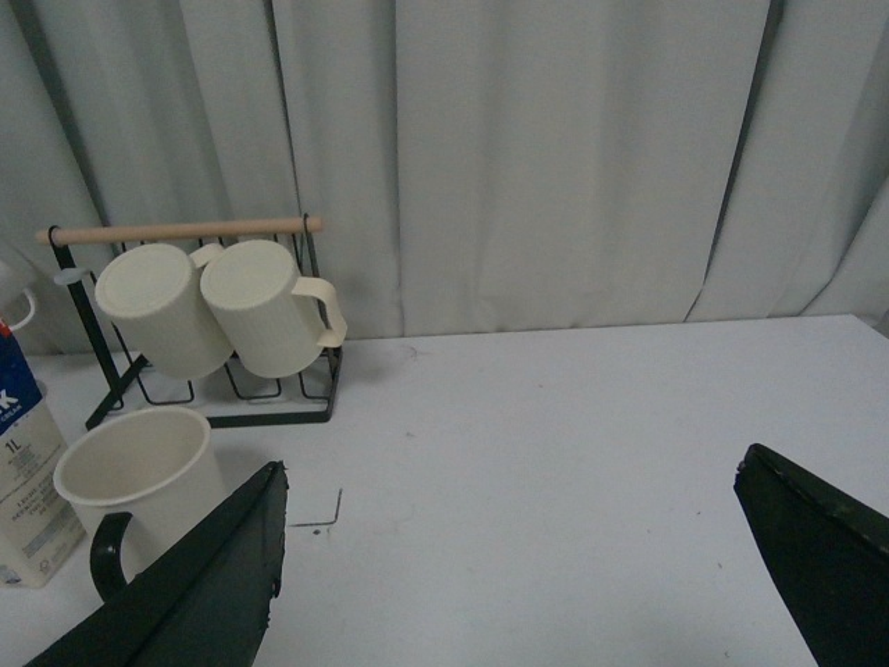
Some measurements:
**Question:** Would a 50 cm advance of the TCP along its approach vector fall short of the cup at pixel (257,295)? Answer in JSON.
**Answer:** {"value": false}

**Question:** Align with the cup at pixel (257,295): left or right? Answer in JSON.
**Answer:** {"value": "left"}

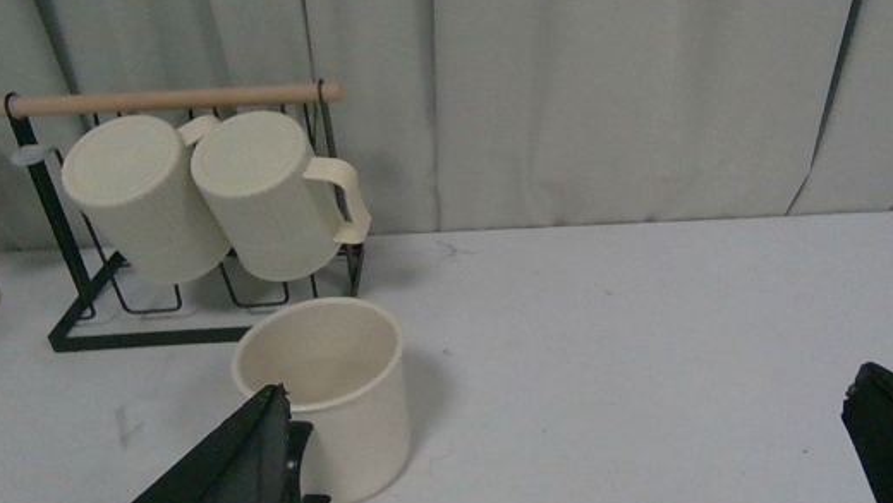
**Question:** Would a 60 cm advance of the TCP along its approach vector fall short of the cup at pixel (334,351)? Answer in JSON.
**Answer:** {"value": false}

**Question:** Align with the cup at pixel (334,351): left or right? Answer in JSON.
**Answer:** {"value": "left"}

